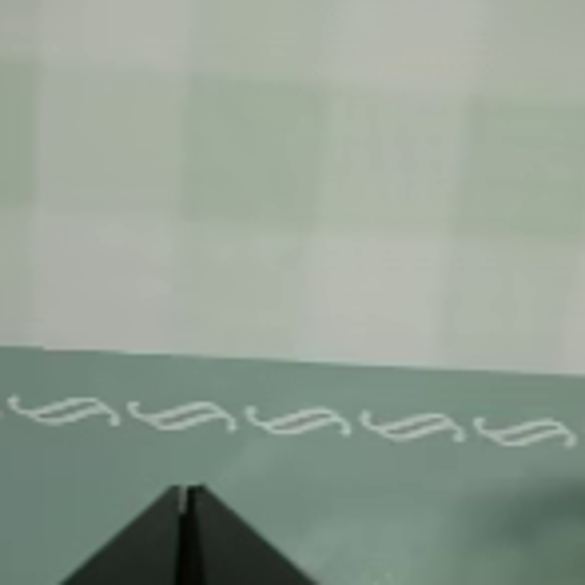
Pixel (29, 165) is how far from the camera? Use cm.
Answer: 25.7 cm
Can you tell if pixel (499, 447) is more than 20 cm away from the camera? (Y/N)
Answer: Y
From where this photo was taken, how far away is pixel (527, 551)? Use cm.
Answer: 31.2 cm
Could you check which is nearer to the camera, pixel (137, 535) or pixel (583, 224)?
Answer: pixel (137, 535)
